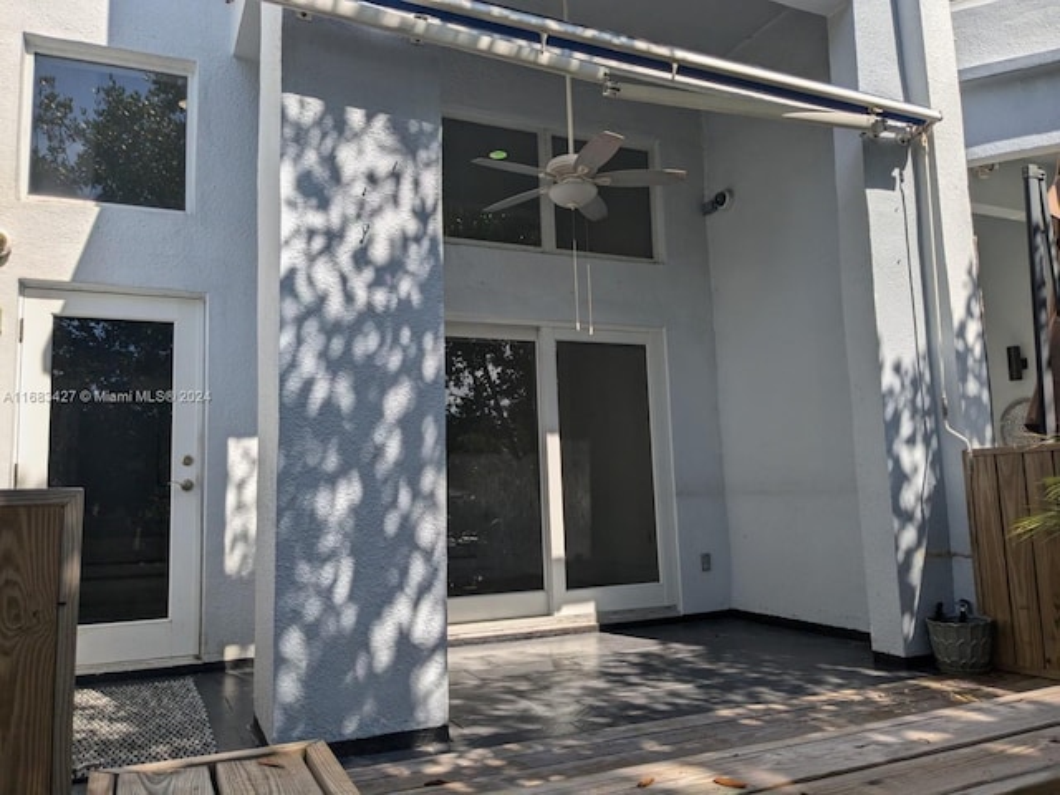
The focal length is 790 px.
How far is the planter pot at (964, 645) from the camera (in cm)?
374.5
